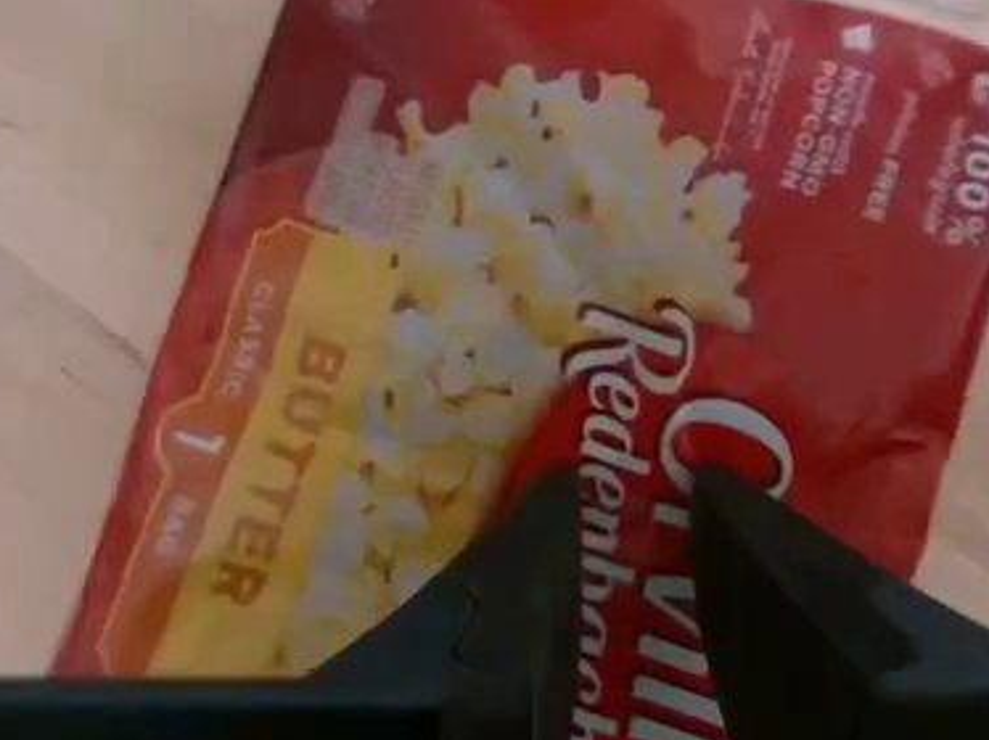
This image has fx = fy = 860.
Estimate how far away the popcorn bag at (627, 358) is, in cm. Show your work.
True size ≈ 9.8 cm
Endpoints: (210, 222), (942, 461)
Size in the image = √((942 - 210)² + (461 - 222)²) = 770 px
Distance from the camera = focal length · true size / size in the image = 860 · 9.8 / 770 = 10.9 cm
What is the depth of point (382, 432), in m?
0.106
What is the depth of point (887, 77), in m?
0.107
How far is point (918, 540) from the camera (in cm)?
10.7
